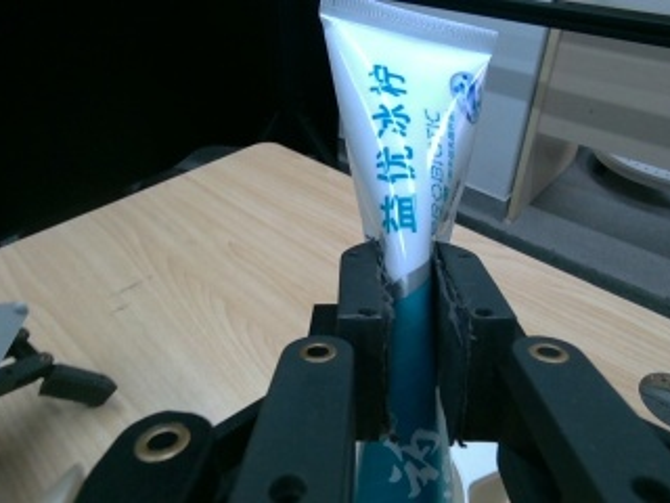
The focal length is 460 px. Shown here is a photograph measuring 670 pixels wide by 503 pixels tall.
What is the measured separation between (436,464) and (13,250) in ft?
1.64

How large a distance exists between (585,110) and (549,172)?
45.4 centimetres

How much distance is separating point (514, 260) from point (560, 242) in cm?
113.2

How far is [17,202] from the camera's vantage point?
1056 mm

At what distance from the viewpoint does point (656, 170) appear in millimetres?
1529

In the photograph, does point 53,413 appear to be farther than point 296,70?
No

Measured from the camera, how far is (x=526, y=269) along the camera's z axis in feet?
1.37

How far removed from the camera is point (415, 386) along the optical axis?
91mm

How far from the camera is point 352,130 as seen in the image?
10.0 cm

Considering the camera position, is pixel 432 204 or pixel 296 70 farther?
pixel 296 70

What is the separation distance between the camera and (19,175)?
1034 millimetres

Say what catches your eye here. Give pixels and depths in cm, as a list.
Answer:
- tube [405,166]: 9.6 cm

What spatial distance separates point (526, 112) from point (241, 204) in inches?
42.37

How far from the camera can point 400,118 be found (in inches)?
3.78

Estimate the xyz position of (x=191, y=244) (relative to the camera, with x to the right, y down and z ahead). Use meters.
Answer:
(-0.142, -0.007, 0.461)

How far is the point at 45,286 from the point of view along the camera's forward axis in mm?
419

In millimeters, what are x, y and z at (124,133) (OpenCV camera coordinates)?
(-535, -302, 1193)

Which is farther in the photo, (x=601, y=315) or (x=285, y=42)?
(x=285, y=42)
